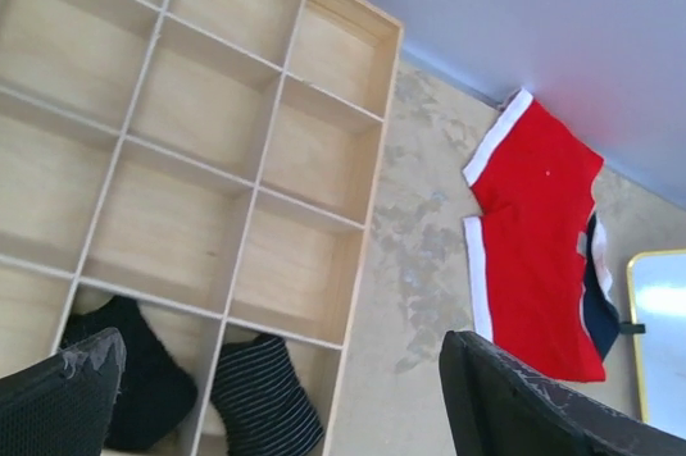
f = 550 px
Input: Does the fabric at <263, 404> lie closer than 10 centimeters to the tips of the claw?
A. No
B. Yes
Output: A.
